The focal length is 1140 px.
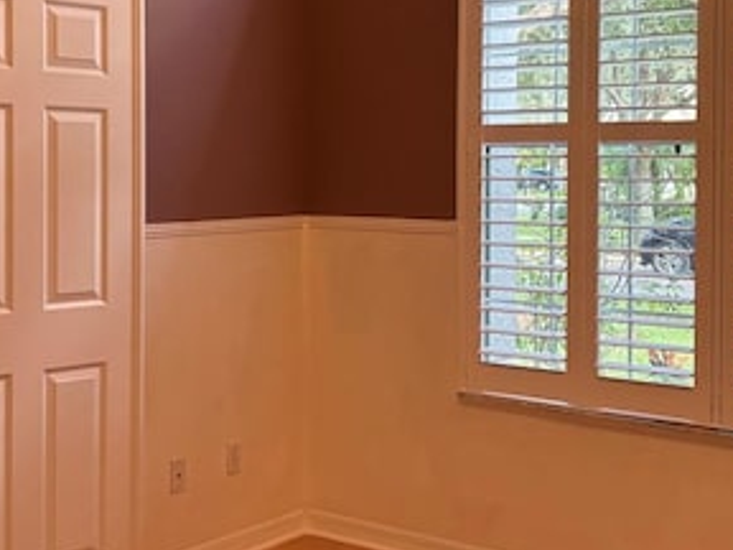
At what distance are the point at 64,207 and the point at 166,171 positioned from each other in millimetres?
601

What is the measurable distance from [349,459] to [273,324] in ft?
2.00

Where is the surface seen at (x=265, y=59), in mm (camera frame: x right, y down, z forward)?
(-388, -829, 4345)

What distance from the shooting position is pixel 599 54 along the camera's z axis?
3.73m

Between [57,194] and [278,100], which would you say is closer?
[57,194]

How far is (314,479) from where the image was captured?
4630 millimetres

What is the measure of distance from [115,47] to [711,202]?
1.91 meters

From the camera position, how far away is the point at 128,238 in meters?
3.61

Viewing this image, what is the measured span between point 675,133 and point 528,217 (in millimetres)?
587

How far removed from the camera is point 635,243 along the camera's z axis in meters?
3.71

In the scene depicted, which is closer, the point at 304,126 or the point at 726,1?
the point at 726,1

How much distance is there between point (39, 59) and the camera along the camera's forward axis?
10.9 feet

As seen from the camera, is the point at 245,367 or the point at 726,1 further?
the point at 245,367

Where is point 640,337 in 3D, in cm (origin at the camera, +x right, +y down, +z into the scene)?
(88, 20, 373)

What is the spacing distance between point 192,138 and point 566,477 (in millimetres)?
1754

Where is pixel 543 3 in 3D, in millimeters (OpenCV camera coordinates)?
(599, -922, 3853)

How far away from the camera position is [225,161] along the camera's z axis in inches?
165

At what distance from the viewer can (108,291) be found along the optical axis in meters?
3.57

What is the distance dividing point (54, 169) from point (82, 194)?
13cm

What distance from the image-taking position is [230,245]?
421 centimetres

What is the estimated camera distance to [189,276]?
4072mm
